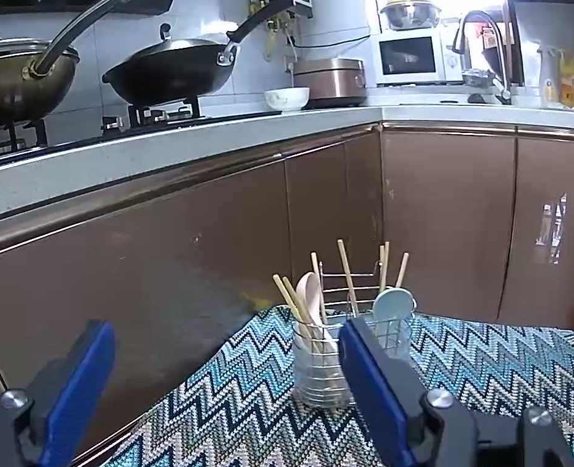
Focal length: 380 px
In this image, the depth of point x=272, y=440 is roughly 39.5 cm.
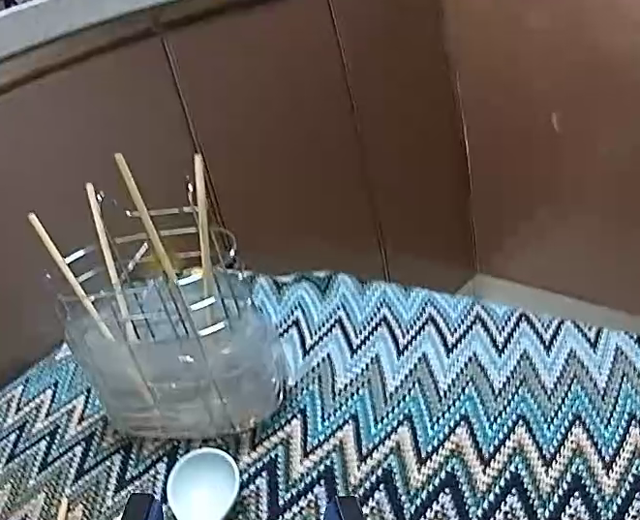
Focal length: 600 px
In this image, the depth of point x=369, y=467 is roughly 36.5 cm.
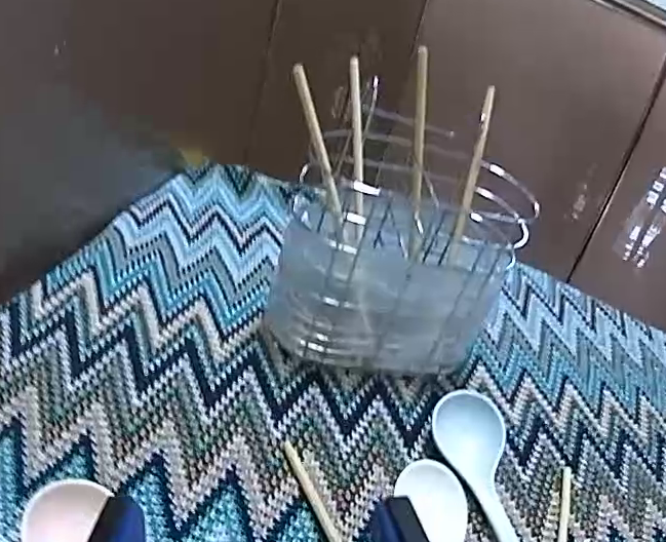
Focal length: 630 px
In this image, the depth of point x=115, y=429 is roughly 32.0 cm.
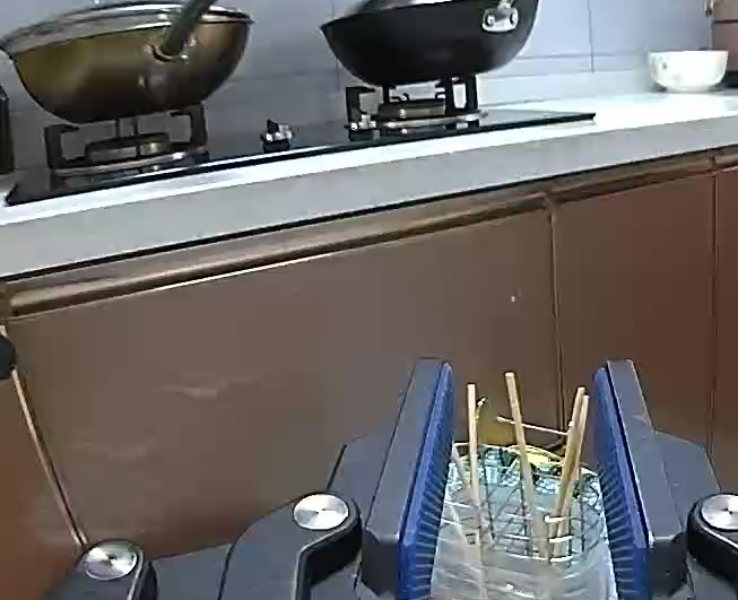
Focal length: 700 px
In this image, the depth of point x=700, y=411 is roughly 96.1 cm.
